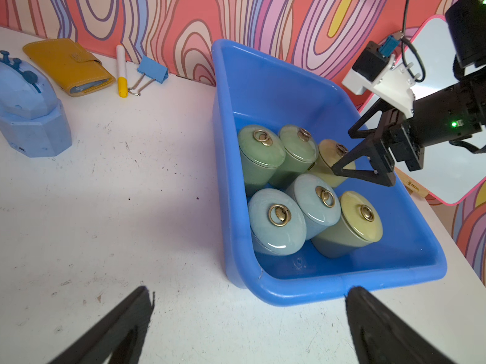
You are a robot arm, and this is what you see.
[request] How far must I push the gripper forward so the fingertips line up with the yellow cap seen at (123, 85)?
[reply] About 33.3cm.
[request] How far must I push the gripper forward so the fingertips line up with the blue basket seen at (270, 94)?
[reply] About 41.6cm.
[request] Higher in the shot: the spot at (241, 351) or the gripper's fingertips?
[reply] The gripper's fingertips are higher in the shot.
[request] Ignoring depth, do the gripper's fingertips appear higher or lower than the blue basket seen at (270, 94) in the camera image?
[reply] The gripper's fingertips are lower in the camera image.
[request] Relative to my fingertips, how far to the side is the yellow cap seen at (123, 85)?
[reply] Approximately 21.9cm left.
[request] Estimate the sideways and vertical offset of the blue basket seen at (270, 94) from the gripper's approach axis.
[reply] It's 4.9cm right and 4.4cm up.
